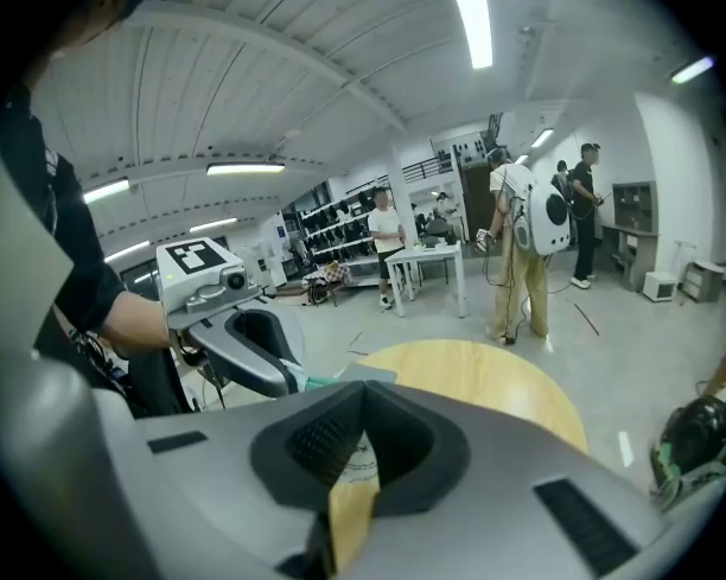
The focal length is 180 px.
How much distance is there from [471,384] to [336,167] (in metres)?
4.388

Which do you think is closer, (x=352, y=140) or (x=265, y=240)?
(x=352, y=140)

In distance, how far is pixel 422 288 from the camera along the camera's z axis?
9.691 ft

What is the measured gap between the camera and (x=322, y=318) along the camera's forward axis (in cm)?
301.2

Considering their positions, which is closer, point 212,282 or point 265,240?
point 212,282

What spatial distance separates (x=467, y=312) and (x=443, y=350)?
1750 mm

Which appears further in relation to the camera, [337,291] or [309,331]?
[337,291]

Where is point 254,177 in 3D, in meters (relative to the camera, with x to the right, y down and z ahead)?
(-2.215, -2.306, 2.991)

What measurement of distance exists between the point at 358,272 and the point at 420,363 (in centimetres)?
382.1

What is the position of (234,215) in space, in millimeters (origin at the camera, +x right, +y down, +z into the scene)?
(-3572, -2085, 4159)

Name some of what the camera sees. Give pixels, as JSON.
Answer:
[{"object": "pale printed strip", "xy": [362, 454]}]

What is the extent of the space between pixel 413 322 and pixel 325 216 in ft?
8.918

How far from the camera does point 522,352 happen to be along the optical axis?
3.667 feet

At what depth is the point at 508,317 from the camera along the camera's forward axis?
4.110 ft

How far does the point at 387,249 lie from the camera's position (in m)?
2.581

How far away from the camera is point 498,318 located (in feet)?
4.290

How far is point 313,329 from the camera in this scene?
8.901 ft

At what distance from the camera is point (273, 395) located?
106mm
